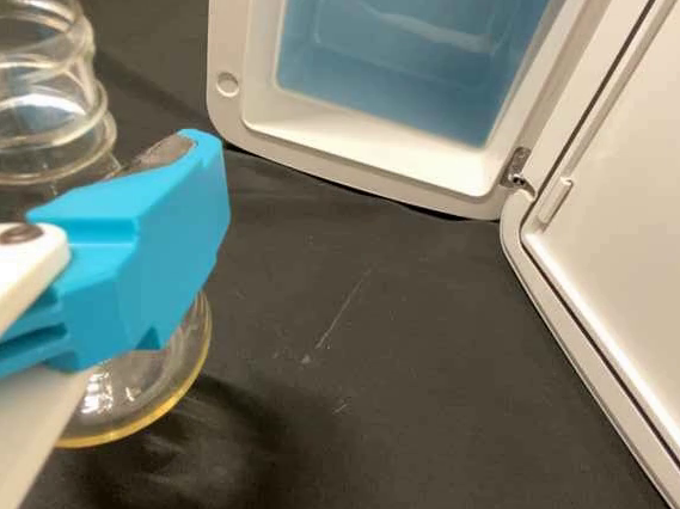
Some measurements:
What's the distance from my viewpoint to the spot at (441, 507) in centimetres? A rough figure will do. 26 centimetres.
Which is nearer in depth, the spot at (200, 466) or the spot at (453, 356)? The spot at (200, 466).
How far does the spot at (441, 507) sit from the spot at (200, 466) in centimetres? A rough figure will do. 12 centimetres.
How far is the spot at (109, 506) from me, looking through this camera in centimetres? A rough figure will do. 23 centimetres.
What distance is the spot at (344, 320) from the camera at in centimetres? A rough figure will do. 33 centimetres.
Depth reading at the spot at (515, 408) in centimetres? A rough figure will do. 31 centimetres.
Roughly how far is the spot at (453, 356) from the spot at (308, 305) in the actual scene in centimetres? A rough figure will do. 10 centimetres.
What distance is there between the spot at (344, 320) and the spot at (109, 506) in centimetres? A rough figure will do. 16 centimetres.
